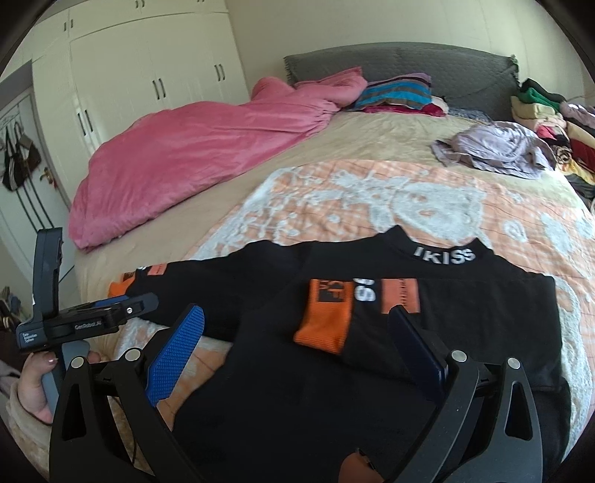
Q: Which sits in front relative to the camera, the pink duvet at (x=208, y=149) or the folded cuff at (x=325, y=320)?
A: folded cuff
Q: What's the range from the camera to pixel (x=247, y=171)? Give it in cm.
A: 74.0
Q: How far is pixel (x=455, y=238) away from the folded cuff at (x=325, y=320)? Give it in cm.
A: 24.9
Q: What's the depth to pixel (x=274, y=224)? Give it in cm.
A: 40.9
Q: What's the distance to pixel (x=277, y=226) from the camera position? Give it in cm.
A: 40.0
